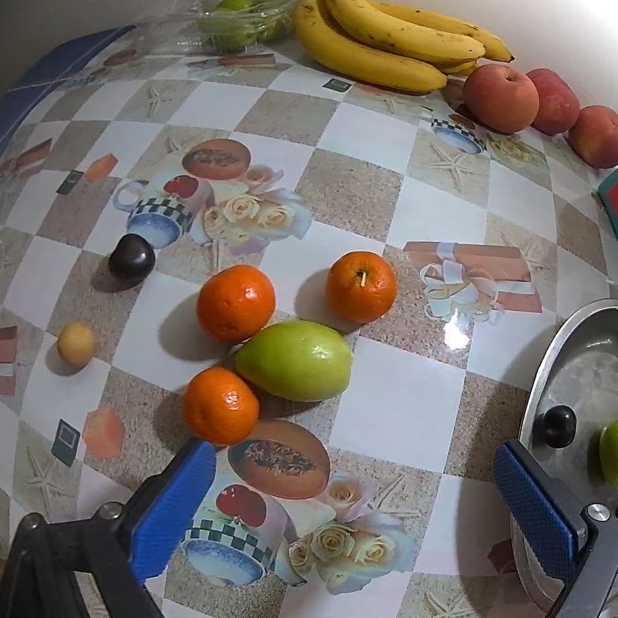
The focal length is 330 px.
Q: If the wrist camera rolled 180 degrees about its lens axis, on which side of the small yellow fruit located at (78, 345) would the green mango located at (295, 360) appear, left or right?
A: left
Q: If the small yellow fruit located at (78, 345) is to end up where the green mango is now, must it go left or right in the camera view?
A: right
